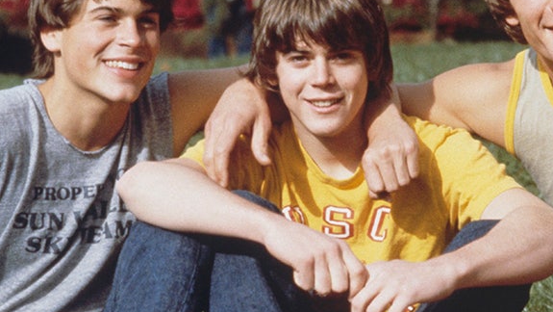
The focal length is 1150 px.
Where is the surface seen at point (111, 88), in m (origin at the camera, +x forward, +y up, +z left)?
(3.01, 0.17, 0.43)

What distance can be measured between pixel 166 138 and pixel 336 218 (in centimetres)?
60

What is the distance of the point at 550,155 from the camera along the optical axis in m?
2.97

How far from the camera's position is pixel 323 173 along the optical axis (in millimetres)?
2967

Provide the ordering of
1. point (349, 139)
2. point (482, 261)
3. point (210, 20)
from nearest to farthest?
point (482, 261), point (349, 139), point (210, 20)

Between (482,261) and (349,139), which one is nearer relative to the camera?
(482,261)

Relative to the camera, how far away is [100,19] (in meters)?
3.08

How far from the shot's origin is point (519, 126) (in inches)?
119

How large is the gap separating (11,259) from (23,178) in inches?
8.3

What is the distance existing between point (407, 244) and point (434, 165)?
21 cm

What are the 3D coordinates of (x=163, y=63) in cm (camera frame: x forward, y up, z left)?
(1151, 91, 111)

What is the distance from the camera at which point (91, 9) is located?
3.09 m

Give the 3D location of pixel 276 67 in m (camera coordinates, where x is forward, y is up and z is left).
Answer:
(3.02, 0.23, 0.00)

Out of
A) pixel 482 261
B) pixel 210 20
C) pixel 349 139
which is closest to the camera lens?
pixel 482 261

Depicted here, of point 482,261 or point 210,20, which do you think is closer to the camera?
point 482,261

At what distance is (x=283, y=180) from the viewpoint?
3012mm

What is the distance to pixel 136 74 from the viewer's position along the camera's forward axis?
9.92 feet

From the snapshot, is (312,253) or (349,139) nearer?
(312,253)

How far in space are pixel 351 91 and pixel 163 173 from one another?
1.71 feet

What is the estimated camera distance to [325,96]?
9.45 feet

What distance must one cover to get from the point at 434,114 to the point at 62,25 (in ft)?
3.40

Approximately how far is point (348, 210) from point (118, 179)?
0.63 m

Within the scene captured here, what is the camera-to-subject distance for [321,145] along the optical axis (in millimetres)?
2970
